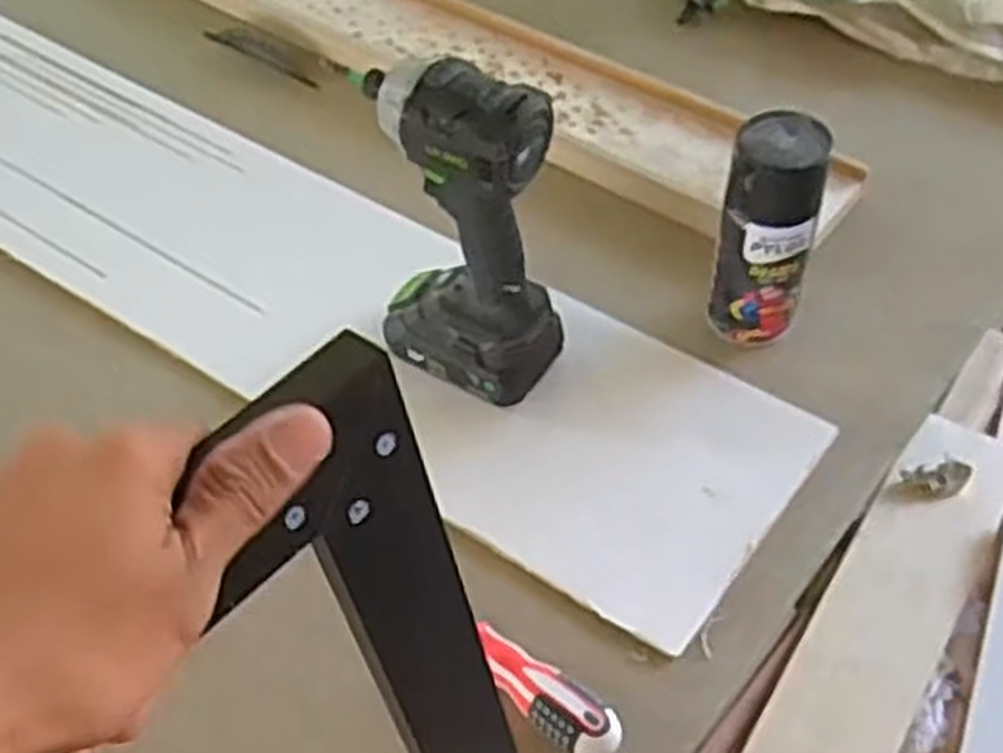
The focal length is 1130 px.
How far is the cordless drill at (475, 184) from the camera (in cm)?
73.0
